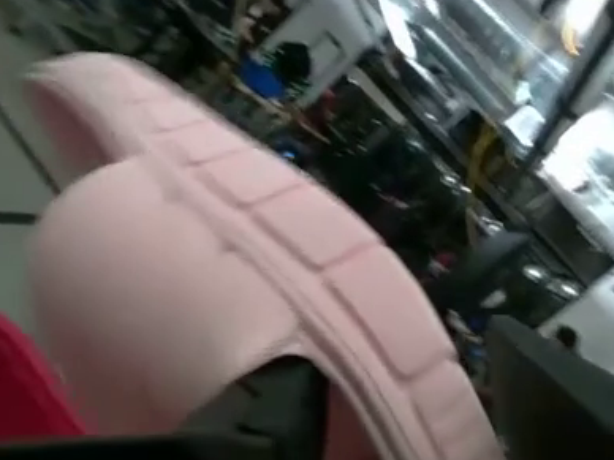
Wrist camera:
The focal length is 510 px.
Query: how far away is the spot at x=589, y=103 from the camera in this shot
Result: Somewhere near 2.44 m.
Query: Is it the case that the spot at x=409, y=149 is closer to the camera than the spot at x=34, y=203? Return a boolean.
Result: false
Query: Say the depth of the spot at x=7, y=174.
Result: The spot at x=7, y=174 sits about 2.70 m away.
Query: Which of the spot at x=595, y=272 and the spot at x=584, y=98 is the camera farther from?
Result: It's the spot at x=595, y=272.
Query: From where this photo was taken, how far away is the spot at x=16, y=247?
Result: It's about 2.37 m away.
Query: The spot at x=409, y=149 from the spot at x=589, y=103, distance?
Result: Around 2.39 m.
